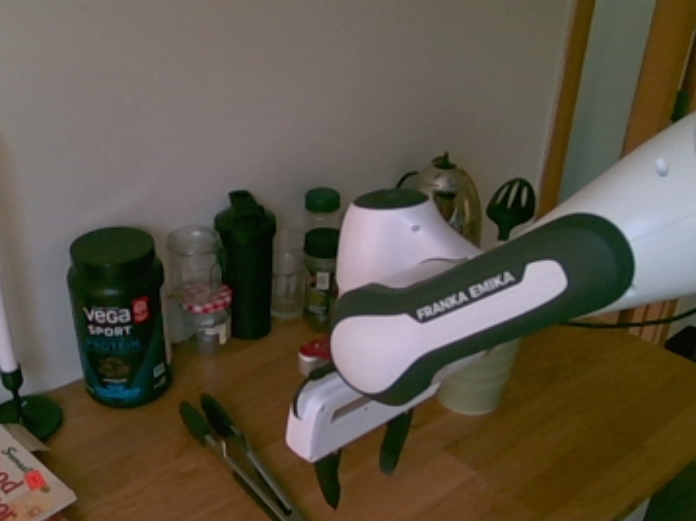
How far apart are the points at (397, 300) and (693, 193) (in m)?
0.207
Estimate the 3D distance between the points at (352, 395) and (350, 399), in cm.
0.7
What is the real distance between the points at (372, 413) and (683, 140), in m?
0.419
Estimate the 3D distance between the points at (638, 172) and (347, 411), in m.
0.380
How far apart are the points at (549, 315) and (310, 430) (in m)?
0.303
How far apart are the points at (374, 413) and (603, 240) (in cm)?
37.3
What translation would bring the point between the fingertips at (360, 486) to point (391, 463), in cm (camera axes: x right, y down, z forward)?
3.6, -2.5, 0.7
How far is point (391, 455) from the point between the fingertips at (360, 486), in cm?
5.0
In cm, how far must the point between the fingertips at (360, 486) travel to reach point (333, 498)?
5.3
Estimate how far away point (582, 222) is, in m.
0.481
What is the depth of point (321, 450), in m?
0.769
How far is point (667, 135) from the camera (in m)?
0.477
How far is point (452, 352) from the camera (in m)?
0.558
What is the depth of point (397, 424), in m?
0.855
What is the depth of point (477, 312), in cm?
53.5
